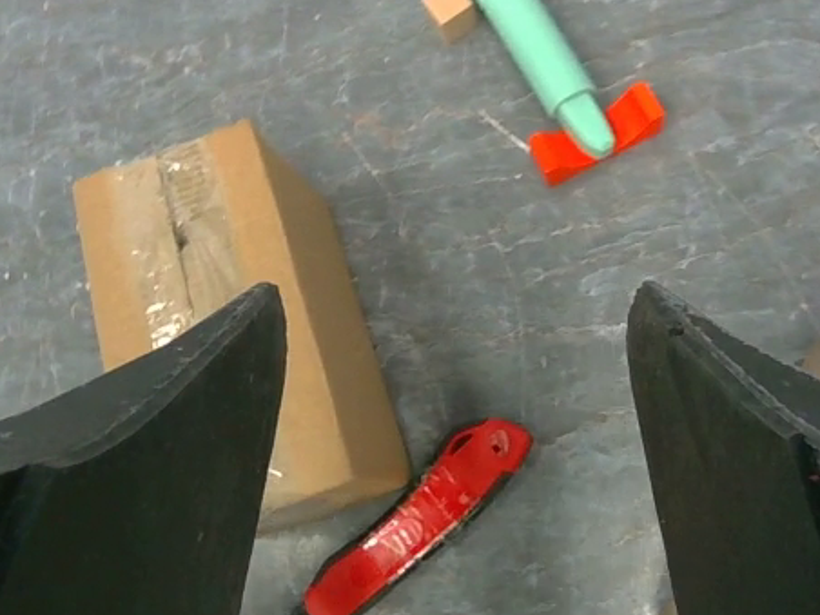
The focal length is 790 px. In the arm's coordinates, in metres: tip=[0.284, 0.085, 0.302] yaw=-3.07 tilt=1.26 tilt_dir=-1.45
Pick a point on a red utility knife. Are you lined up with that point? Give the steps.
Red utility knife: pixel (487, 450)
Spot straight below the gripper: (553, 436)
Gap right in the image ≈ -0.033 m
Gap up in the image ≈ -0.009 m
Image right, in the arm's axes = (cos(yaw), sin(yaw)) = (cos(-3.07), sin(-3.07)) = (-0.997, -0.072)
Image up, in the arm's axes = (-sin(yaw), cos(yaw)) = (0.072, -0.997)
Move = gap right × image right + gap up × image up = -0.033 × (-0.997, -0.072) + (-0.009) × (0.072, -0.997) = (0.032, 0.011) m
New position = tip + move = (0.284, 0.085) + (0.032, 0.011) = (0.316, 0.096) m
Length of the move = √(0.032² + 0.011²) = 0.034 m
Lined up (within 0.02 m)? 0.034 ≥ 0.02, so no
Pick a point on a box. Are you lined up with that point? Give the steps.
Box: pixel (204, 220)
Spot straight below the gripper: (553, 436)
Gap right in the image ≈ -0.149 m
Gap up in the image ≈ 0.088 m
Image right, in the arm's axes = (cos(yaw), sin(yaw)) = (cos(-3.07), sin(-3.07)) = (-0.997, -0.072)
Image up, in the arm's axes = (-sin(yaw), cos(yaw)) = (0.072, -0.997)
Move = gap right × image right + gap up × image up = -0.149 × (-0.997, -0.072) + 0.088 × (0.072, -0.997) = (0.155, -0.077) m
New position = tip + move = (0.284, 0.085) + (0.155, -0.077) = (0.439, 0.008) m
Length of the move = √(0.155² + (-0.077)²) = 0.173 m
Lined up (within 0.02 m)? 0.173 ≥ 0.02, so no
